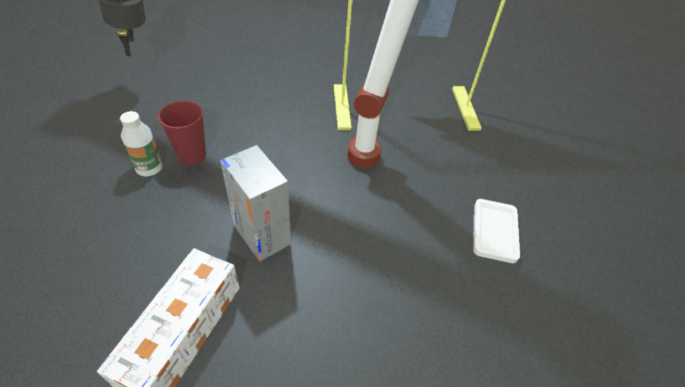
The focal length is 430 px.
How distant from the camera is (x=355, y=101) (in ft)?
2.612

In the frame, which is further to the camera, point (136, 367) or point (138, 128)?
point (138, 128)

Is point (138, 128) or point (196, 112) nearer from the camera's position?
point (138, 128)

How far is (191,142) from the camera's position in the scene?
838 millimetres

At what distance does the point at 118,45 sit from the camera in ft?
3.759

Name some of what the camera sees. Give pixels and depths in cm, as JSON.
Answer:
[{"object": "box", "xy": [258, 201], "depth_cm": 63.8}, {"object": "cup", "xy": [186, 136], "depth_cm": 81.9}, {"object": "bottle", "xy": [140, 145], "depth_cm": 80.3}]

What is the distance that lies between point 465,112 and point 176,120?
65.4 cm

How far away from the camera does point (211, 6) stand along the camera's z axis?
1312 millimetres

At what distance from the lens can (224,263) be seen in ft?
2.173

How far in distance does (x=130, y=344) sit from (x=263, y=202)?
0.255 meters

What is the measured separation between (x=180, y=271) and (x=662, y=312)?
798mm

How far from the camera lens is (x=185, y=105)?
85.2cm

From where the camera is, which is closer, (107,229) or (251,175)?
(251,175)

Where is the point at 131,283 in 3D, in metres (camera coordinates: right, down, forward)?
(-0.341, 0.146, 0.712)

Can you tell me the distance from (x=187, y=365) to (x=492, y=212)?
1.977ft

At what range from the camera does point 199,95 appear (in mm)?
1035

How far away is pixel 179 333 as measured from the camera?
589mm

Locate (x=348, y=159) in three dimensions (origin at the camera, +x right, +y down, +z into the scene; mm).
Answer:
(14, -73, 920)
